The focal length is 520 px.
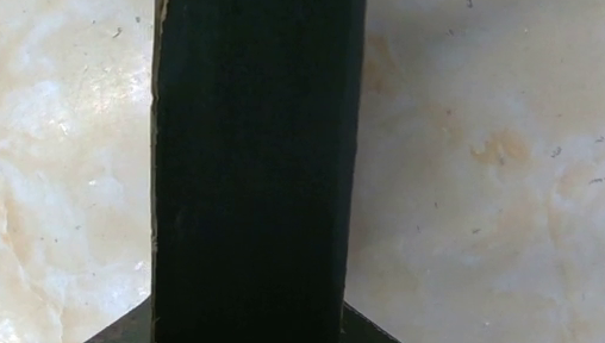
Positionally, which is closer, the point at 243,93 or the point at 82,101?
the point at 243,93

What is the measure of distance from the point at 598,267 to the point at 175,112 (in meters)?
0.145

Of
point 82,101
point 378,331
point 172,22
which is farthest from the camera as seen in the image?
point 82,101

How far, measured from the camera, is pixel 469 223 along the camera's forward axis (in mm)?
152

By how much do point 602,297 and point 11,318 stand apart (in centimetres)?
18.3

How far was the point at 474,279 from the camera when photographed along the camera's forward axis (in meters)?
0.156

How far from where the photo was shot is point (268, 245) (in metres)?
0.060

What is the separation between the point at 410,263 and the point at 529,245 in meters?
0.035

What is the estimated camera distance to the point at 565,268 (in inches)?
6.12

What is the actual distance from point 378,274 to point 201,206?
0.106 metres

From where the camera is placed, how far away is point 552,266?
0.510 ft

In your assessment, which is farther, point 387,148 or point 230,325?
point 387,148

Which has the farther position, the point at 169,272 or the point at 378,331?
the point at 378,331

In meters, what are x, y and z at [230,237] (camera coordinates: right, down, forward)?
(-0.008, 0.008, 0.059)

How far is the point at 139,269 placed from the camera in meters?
0.153

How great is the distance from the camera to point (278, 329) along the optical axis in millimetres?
61

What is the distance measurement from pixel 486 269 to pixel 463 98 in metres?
0.051

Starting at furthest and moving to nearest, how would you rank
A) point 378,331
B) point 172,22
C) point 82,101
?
point 82,101, point 378,331, point 172,22

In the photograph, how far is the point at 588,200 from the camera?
0.152 m

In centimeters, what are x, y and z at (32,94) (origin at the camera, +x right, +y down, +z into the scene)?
(-7.7, -2.2, 14.3)

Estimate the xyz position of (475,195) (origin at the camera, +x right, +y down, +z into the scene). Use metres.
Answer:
(0.049, 0.007, 0.151)

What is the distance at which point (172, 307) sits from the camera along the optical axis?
6.0 centimetres

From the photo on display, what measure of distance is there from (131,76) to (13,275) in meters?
0.074
